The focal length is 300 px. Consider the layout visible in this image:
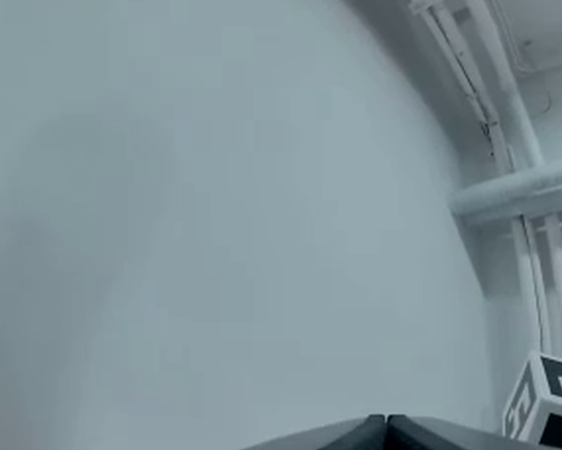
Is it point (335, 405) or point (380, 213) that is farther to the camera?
point (380, 213)

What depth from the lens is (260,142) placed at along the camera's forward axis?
67.7 cm

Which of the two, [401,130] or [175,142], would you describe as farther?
[401,130]

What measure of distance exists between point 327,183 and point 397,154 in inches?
19.49

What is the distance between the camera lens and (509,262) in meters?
1.41

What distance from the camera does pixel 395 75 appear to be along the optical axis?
131.9cm

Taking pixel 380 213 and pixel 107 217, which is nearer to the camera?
pixel 107 217

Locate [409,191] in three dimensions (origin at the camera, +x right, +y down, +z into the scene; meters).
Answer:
(0.491, -0.143, 1.088)

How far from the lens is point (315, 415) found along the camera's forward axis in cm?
53.4

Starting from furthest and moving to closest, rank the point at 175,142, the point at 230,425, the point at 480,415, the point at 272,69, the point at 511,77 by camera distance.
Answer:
the point at 511,77
the point at 480,415
the point at 272,69
the point at 175,142
the point at 230,425

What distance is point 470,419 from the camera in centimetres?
92.9

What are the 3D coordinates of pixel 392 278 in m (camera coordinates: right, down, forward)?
(0.334, 0.161, 0.854)

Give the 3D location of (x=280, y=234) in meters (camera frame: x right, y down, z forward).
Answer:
(-0.003, 0.020, 0.633)

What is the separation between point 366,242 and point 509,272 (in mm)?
1262

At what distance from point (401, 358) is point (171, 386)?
653 millimetres

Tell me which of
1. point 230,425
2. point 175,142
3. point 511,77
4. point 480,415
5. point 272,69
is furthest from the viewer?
point 511,77

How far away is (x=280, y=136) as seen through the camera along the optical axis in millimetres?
722

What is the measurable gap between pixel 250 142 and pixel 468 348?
4.058 feet

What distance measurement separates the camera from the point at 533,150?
3.832 feet

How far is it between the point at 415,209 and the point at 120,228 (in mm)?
994

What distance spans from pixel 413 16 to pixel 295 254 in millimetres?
1798

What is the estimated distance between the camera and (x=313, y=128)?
0.81 meters

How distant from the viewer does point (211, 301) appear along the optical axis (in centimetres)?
49.4
